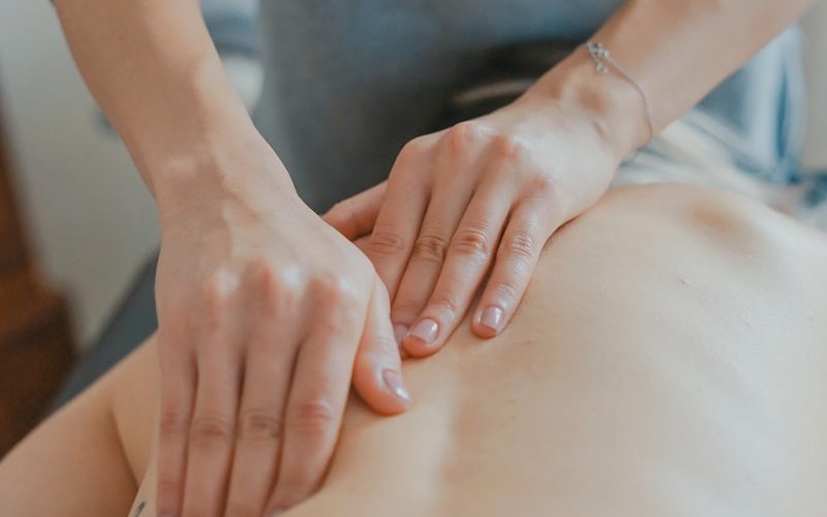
Question: Need depth of the silver bracelet from the camera.
Answer: 0.714 m.

